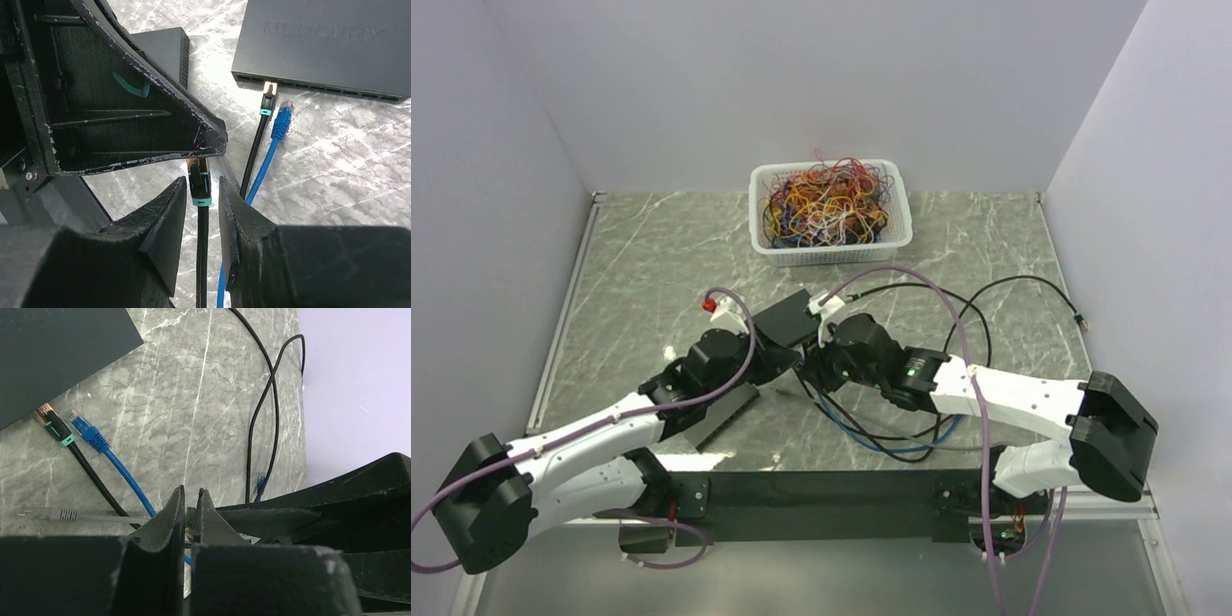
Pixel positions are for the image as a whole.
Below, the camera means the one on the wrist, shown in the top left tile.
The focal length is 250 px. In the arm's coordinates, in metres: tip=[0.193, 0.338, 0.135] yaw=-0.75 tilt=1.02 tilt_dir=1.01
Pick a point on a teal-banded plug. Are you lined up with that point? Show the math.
Teal-banded plug: pixel (198, 185)
Going straight down, the gripper lands at: (201, 184)
Error right in the image ≈ -0.002 m
Error up in the image ≈ -0.001 m
Image right, in the arm's axes = (cos(yaw), sin(yaw)) = (cos(-0.75), sin(-0.75)) = (0.732, -0.682)
Image up, in the arm's axes = (-sin(yaw), cos(yaw)) = (0.682, 0.732)
Move = error right · image right + error up · image up = -0.002 · (0.732, -0.682) + (-0.001) · (0.682, 0.732) = (-0.002, 0.001) m
Target = tip + move = (0.193, 0.338) + (-0.002, 0.001) = (0.191, 0.339) m
Length of the move = √((-0.002)² + 0.001²) = 0.002 m
Lined up (within 0.02 m)? 0.002 < 0.02, so yes
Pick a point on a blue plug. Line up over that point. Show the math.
Blue plug: pixel (280, 122)
Going straight down, the gripper lands at: (201, 184)
Error right in the image ≈ 0.043 m
Error up in the image ≈ 0.059 m
Image right, in the arm's axes = (cos(yaw), sin(yaw)) = (cos(-0.75), sin(-0.75)) = (0.732, -0.682)
Image up, in the arm's axes = (-sin(yaw), cos(yaw)) = (0.682, 0.732)
Move = error right · image right + error up · image up = 0.043 · (0.732, -0.682) + 0.059 · (0.682, 0.732) = (0.072, 0.014) m
Target = tip + move = (0.193, 0.338) + (0.072, 0.014) = (0.265, 0.352) m
Length of the move = √(0.072² + 0.014²) = 0.073 m
Lined up already (within 0.02 m)? 0.073 ≥ 0.02, so no
